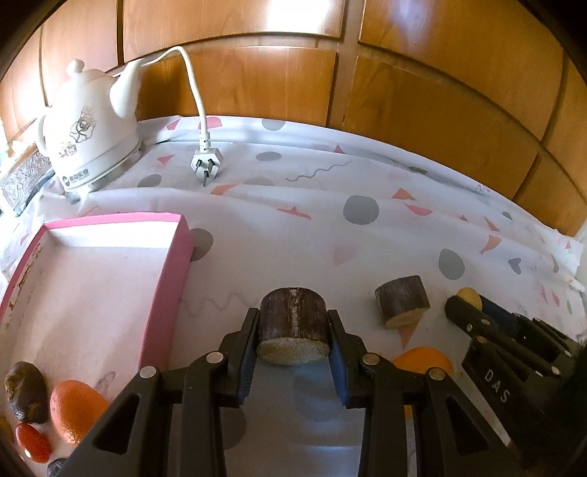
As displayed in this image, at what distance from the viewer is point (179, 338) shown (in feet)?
0.360

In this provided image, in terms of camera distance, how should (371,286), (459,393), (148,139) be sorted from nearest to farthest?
(459,393) < (371,286) < (148,139)

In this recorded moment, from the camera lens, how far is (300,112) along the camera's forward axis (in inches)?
10.60

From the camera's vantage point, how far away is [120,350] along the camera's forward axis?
0.312 ft

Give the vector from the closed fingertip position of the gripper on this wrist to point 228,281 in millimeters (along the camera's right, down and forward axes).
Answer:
(-39, -18, 7)

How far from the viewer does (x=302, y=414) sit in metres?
0.093

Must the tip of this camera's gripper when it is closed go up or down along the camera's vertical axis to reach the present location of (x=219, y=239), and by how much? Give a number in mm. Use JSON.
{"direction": "up", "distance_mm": 46}

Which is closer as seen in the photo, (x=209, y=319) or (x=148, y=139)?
(x=209, y=319)

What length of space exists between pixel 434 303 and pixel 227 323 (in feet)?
0.487

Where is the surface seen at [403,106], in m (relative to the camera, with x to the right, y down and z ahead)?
(0.154, -0.204, 0.231)

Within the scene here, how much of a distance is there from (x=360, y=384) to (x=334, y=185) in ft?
0.628

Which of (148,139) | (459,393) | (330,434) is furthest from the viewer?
(148,139)

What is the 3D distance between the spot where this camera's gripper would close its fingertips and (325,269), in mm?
40

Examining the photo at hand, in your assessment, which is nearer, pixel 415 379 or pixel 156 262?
pixel 415 379

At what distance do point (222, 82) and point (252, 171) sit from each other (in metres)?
0.170

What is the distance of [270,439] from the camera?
0.082 meters

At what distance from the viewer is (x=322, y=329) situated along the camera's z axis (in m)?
0.095

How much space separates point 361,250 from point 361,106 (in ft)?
0.716

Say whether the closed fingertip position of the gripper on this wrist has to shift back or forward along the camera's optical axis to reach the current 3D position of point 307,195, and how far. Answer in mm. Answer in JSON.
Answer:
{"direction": "forward", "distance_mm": 53}

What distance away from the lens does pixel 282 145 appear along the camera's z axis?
0.269 m

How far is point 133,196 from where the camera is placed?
0.169 m

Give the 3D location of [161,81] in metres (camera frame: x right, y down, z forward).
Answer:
(-0.208, -0.278, 0.234)

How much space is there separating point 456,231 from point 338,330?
0.170 meters

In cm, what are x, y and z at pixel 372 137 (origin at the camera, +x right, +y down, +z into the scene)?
(11.7, -16.9, 27.7)

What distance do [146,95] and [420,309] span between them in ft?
1.517

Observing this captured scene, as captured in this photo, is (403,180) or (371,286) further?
(403,180)

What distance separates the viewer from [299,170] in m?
0.233
